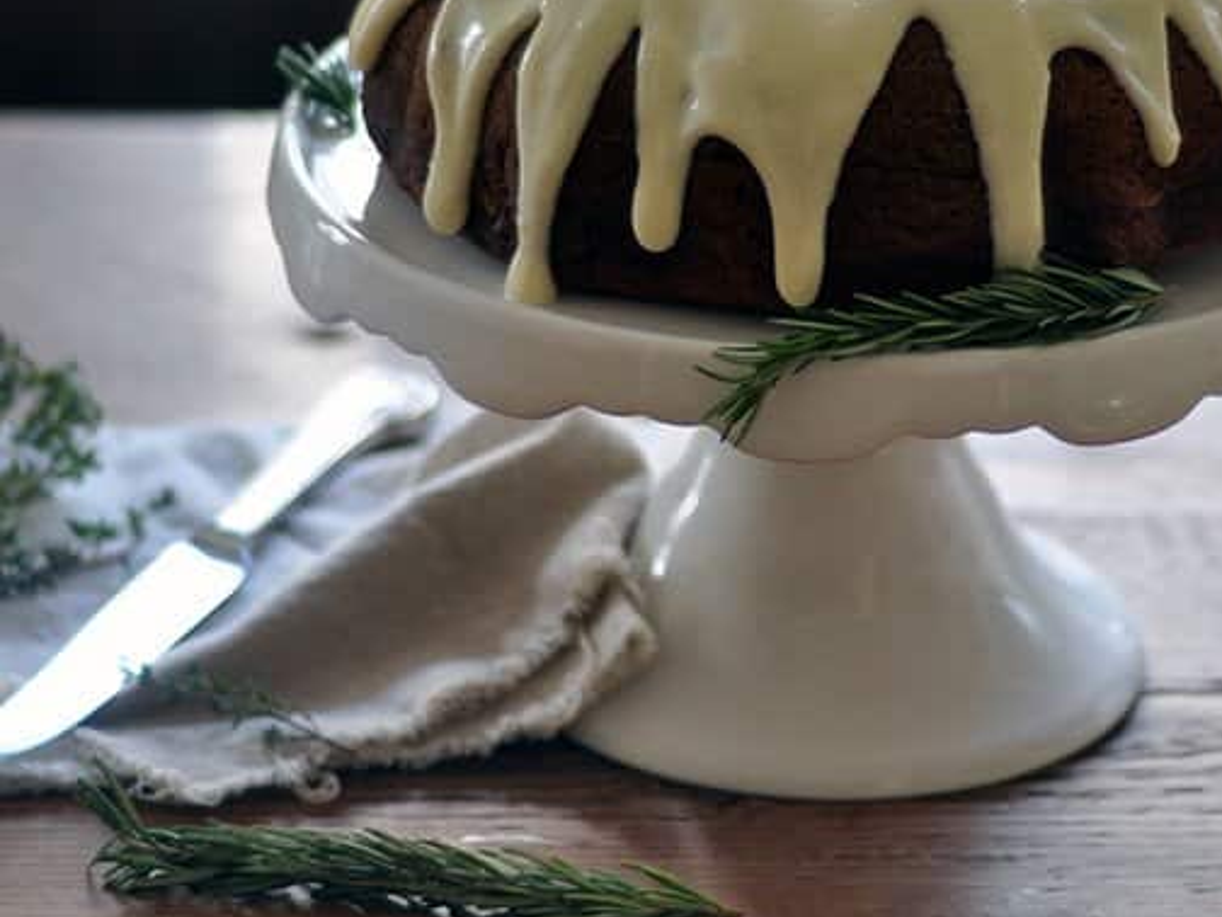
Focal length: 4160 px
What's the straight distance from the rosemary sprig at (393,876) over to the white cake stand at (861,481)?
178 mm
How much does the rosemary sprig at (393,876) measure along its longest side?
150 mm
